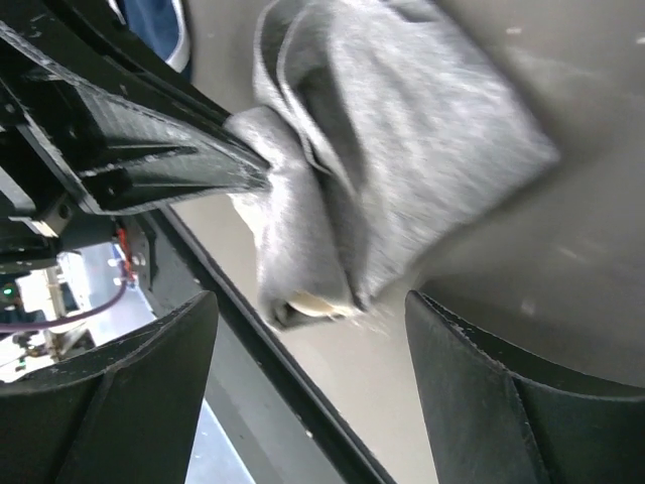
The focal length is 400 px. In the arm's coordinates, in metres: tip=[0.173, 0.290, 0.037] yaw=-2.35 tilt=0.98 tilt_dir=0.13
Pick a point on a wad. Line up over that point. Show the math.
Wad: pixel (403, 131)
Where the gripper would land: (312, 298)
Offset right in the picture ≈ 0.027 m
Offset up in the picture ≈ 0.061 m
Picture right, in the arm's axes = (cos(yaw), sin(yaw)) = (cos(-2.35), sin(-2.35)) = (-0.703, -0.711)
Picture up, in the arm's axes = (-sin(yaw), cos(yaw)) = (0.711, -0.703)
Move = offset right * picture right + offset up * picture up = 0.027 * (-0.703, -0.711) + 0.061 * (0.711, -0.703) = (0.024, -0.062) m
Target = tip + move = (0.173, 0.290) + (0.024, -0.062) = (0.197, 0.228) m
Length of the move = sqrt(0.024^2 + (-0.062)^2) = 0.066 m
Lined up already (within 0.02 m)? 0.066 >= 0.02, so no
